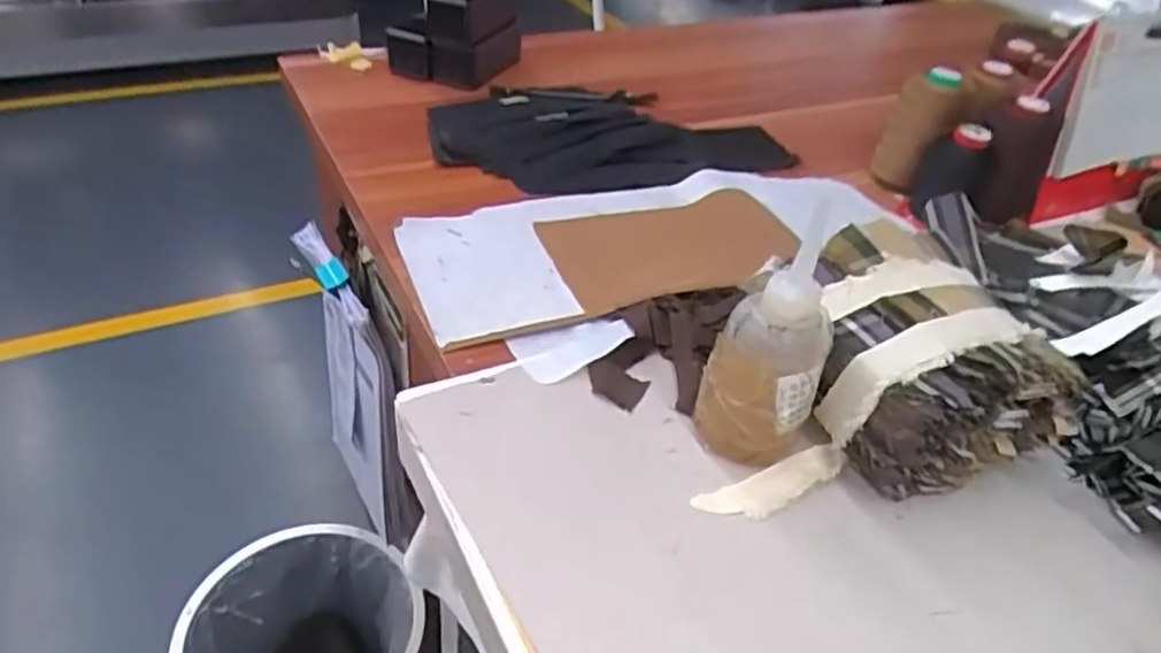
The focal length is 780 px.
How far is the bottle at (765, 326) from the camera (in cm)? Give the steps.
Edges: (823, 199), (739, 463)
True span ≈ 16.0 cm
Span in pixels = √((823 − 739)² + (463 − 199)²) = 277 px
Distance = focal length × true span / span in pixels = 780 × 16.0 / 277 = 45.1 cm
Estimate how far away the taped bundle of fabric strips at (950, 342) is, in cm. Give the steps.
Edges: (892, 220), (892, 499)
True span ≈ 18.0 cm
Span in pixels = 499 − 220 = 279 px
Distance = focal length × true span / span in pixels = 780 × 18.0 / 279 = 50.3 cm
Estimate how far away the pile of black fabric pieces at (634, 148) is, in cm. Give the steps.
Edges: (430, 148), (772, 136)
True span ≈ 36.3 cm
Span in pixels = √((772 − 430)² + (148 − 136)²) = 342 px
Distance = focal length × true span / span in pixels = 780 × 36.3 / 342 = 82.8 cm
